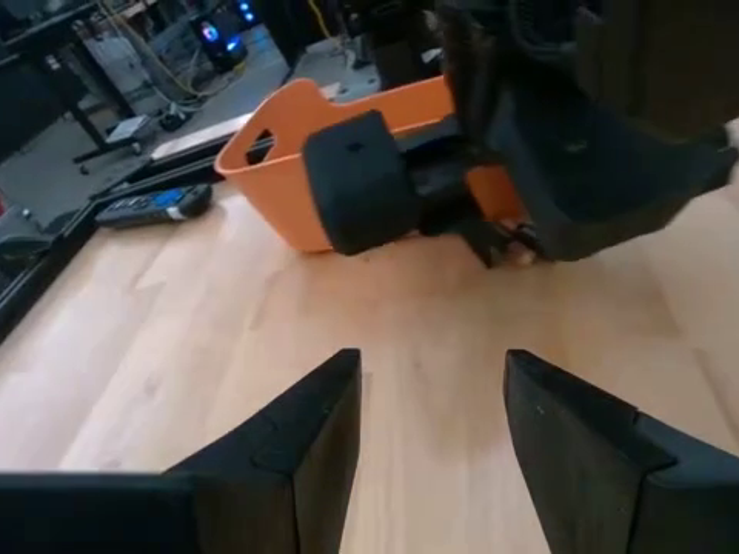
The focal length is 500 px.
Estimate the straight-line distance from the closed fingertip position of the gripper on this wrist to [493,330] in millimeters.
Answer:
137

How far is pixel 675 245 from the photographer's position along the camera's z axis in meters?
0.232

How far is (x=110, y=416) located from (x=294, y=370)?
0.410 ft

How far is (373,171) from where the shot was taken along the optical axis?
0.635ft

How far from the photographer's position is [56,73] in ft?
13.273

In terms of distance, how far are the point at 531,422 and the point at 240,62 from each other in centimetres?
543.9

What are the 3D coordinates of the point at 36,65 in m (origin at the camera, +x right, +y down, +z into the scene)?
(-2.509, -1.597, 3.890)

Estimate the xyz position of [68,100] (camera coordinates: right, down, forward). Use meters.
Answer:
(-2.399, -1.408, 4.105)

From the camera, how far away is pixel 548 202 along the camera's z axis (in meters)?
0.141

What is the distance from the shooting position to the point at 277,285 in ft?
1.115

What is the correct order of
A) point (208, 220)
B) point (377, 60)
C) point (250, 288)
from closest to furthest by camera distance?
point (250, 288)
point (377, 60)
point (208, 220)

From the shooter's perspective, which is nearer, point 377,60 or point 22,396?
point 22,396

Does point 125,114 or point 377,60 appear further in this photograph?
point 125,114

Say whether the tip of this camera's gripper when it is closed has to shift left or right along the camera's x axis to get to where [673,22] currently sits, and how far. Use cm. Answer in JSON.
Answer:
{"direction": "right", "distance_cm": 3.0}

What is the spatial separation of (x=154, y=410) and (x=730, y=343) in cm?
29.1

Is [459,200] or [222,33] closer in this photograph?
[459,200]

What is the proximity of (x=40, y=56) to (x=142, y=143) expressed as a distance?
34.61 inches

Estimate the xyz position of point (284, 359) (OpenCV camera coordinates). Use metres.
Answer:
(-0.047, 0.046, 0.282)

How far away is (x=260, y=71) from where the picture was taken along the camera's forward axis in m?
4.427

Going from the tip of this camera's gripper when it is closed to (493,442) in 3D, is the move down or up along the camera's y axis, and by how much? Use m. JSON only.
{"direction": "down", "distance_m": 0.046}

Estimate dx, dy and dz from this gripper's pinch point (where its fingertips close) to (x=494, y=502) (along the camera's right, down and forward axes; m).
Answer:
(0.030, 0.063, 0.070)

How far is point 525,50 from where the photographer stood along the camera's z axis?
0.147 metres

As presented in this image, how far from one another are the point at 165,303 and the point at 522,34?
0.320 meters

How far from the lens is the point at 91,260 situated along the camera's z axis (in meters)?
0.496

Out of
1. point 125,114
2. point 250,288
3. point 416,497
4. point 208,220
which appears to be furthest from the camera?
point 125,114

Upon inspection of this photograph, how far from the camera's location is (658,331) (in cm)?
20.2

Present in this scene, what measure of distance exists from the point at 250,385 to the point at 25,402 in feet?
0.622
